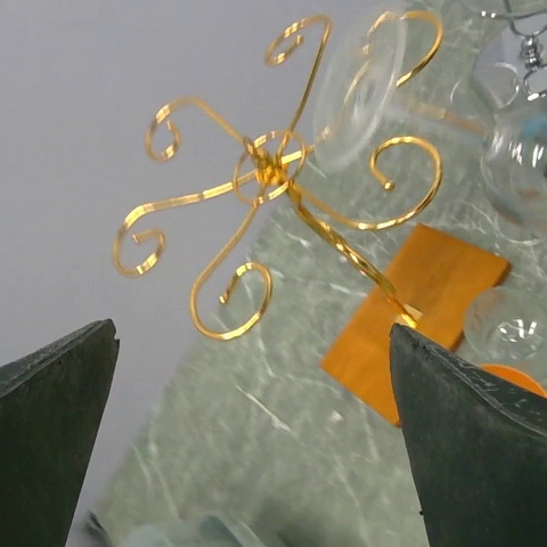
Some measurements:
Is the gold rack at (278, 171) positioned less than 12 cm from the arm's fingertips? no
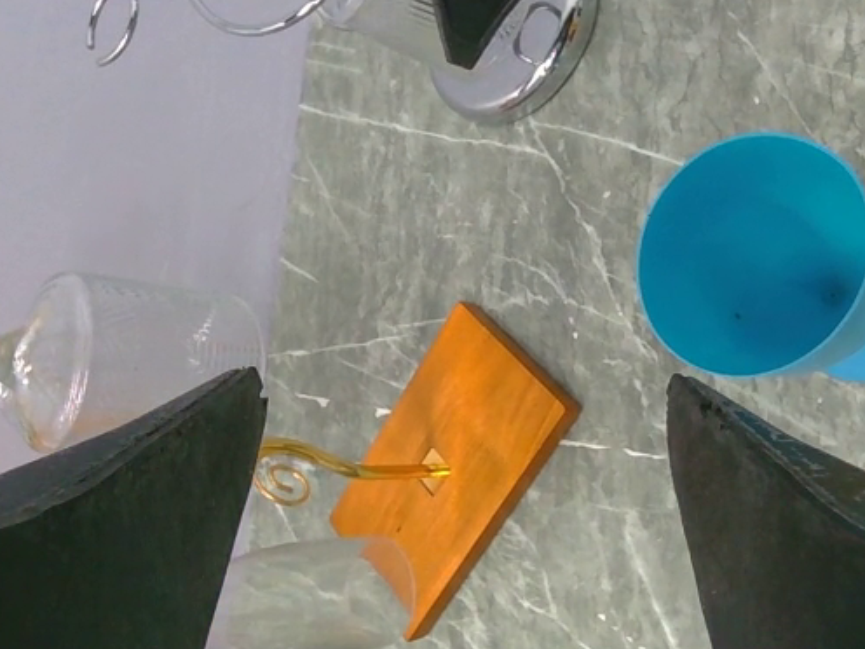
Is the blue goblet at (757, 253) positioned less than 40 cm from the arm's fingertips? yes
